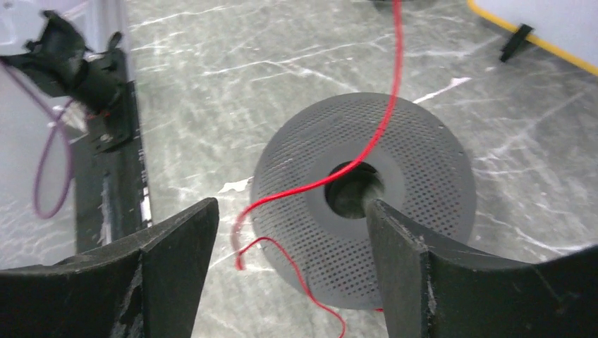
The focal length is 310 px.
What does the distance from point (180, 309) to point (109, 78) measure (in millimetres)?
488

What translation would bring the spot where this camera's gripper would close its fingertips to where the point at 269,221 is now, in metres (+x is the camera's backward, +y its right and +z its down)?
(-0.135, -0.027, 0.031)

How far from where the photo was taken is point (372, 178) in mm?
337

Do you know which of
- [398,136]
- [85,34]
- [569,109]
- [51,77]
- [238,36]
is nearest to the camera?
[398,136]

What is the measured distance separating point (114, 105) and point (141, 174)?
0.136 meters

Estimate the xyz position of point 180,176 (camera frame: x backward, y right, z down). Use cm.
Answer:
(-41.4, -16.8, 1.2)

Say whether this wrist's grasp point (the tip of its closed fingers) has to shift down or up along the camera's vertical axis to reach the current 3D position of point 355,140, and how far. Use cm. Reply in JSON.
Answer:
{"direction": "up", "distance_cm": 4.4}

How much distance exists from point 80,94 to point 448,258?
1.731 ft

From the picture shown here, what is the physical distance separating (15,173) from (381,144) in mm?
595

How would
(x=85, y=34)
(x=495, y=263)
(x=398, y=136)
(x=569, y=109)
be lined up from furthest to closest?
(x=85, y=34) > (x=569, y=109) > (x=398, y=136) > (x=495, y=263)

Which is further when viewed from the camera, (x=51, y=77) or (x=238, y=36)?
(x=238, y=36)

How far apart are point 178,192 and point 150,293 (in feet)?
1.135

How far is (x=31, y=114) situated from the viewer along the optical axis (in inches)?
21.58

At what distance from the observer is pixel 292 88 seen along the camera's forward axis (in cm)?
41.5

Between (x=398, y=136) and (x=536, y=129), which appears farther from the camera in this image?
(x=536, y=129)

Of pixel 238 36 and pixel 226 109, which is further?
pixel 238 36

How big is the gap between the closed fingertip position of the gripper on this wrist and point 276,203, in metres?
0.141

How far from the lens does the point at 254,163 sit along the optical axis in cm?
38.9

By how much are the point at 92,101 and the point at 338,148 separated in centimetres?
39.7

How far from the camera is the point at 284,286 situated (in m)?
0.327

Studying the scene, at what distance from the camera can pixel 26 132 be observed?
1.753 feet

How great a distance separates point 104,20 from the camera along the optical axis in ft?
1.931

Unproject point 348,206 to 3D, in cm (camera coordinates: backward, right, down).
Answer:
(-33.7, 4.9, 4.3)

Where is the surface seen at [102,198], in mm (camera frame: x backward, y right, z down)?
(-432, -288, 45)

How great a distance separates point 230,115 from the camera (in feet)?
1.400

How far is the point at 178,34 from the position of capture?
51.8 cm

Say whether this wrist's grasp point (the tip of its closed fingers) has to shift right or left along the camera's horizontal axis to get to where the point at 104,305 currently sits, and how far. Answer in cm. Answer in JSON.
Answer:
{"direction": "left", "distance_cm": 3.7}
